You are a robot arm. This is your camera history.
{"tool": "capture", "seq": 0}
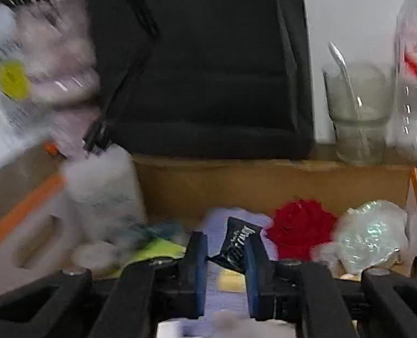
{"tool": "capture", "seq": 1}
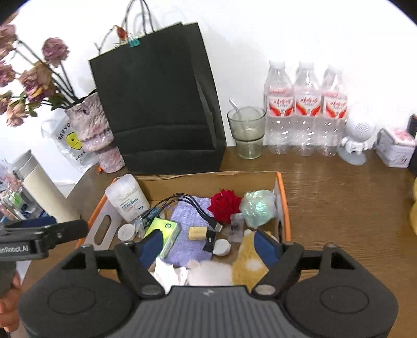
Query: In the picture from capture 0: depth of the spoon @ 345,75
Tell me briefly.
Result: The spoon @ 345,75 sits about 449 mm away.
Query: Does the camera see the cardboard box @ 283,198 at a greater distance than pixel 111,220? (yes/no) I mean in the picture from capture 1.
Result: no
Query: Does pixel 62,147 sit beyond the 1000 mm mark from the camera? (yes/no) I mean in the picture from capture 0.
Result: no
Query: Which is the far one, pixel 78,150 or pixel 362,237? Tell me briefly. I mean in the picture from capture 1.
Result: Looks like pixel 78,150.
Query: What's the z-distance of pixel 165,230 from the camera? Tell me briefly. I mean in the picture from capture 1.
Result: Around 317 mm.
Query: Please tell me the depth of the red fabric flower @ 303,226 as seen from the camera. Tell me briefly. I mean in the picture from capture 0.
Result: Approximately 319 mm.
